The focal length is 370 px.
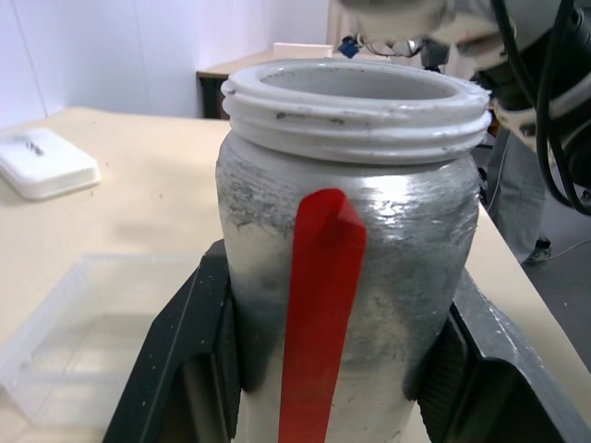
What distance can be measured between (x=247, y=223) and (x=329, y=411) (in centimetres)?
3.8

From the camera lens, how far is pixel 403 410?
0.237 feet

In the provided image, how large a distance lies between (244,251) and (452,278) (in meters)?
0.035

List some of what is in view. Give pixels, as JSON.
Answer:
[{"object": "jar", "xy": [342, 277]}, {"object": "clear box", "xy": [83, 323]}]

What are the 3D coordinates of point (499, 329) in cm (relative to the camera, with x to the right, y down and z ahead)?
(3.5, 1.8, 6.1)

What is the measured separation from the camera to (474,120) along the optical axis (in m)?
0.057

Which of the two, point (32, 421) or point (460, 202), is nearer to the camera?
point (460, 202)

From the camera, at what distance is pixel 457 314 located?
64 mm

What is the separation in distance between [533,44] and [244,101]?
228 mm

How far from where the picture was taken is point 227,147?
6.3 cm

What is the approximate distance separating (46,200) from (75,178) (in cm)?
3.8

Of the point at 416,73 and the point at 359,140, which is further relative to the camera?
the point at 416,73

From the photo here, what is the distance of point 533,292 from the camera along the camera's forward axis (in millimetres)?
315

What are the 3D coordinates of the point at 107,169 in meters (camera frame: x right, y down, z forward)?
(-0.247, -0.070, 0.475)

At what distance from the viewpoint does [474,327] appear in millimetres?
61

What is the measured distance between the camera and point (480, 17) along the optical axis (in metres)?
0.203

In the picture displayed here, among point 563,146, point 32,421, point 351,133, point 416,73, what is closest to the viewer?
point 351,133

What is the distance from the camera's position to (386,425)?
0.072 m
